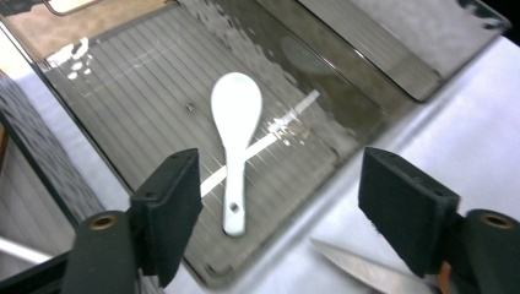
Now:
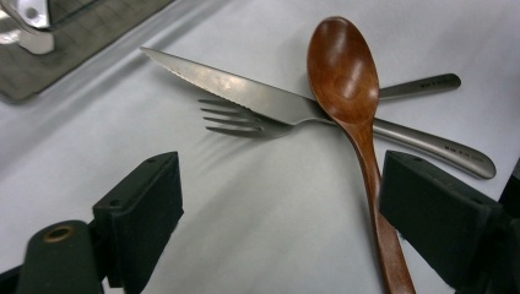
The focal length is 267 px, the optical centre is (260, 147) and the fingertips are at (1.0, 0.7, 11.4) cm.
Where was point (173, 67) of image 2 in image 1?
[333, 257]
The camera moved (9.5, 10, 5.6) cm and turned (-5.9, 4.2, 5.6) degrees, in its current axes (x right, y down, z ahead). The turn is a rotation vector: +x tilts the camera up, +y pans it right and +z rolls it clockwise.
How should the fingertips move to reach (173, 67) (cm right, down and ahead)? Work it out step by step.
Same point in image 1: (333, 257)
Lens distortion: small
Without the rotation = (333, 257) rotated by (5.9, -4.2, -5.6) degrees = (319, 218)
Parallax in y = 218 - 67 = 151 px
Pixels from centre = 218 - 147 = 71 px
Depth = (focal length * move down - pixels from centre * move ahead) / parallax = (267 * 10 - 71 * 5.6) / 151 = (2670 - 397.6) / 151 = 2272.4 / 151 = 15.0 cm
Right of the camera = (x - centre x) * depth / focal length = (173 - 260) * 15.0 / 267 = -4.9 cm
Down from the camera = (y - centre y) * depth / focal length = (67 - 147) * 15.0 / 267 = -4.5 cm
From the fingertips = (right, down, depth) - fingertips = (-4.9, -4.5, 15.0) - (1.0, 0.7, 11.4) = (-5.9, -5.2, 3.6) cm
Between the fingers? no
